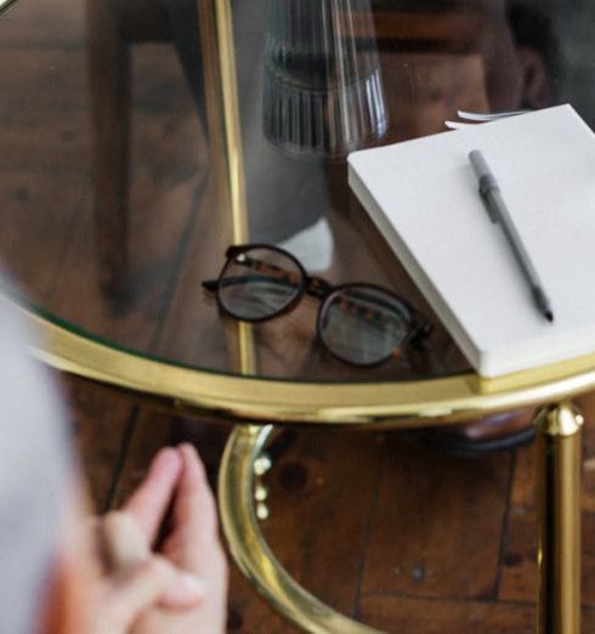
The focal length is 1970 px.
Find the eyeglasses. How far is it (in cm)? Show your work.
Location: (339, 310)
Edges: (222, 271), (421, 339)
Size in pixels = √((421 − 222)² + (339 − 271)²) = 210 px
Physical size ≈ 13.6 cm
Depth = focal length × physical size ÷ size in pixels = 1970 × 13.6 ÷ 210 = 127.6 cm
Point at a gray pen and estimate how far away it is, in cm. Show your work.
Location: (509, 230)
Edges: (472, 151), (551, 321)
Size in pixels = √((551 − 472)² + (321 − 151)²) = 187 px
Physical size ≈ 12.1 cm
Depth = focal length × physical size ÷ size in pixels = 1970 × 12.1 ÷ 187 = 127.5 cm
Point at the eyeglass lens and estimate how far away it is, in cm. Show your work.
Location: (363, 324)
Edges: (318, 321), (408, 328)
Size in pixels = √((408 − 318)² + (328 − 321)²) = 90 px
Physical size ≈ 5.8 cm
Depth = focal length × physical size ÷ size in pixels = 1970 × 5.8 ÷ 90 = 127.0 cm
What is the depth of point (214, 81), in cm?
146.1
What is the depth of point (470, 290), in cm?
123.1
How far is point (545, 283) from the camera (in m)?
1.23
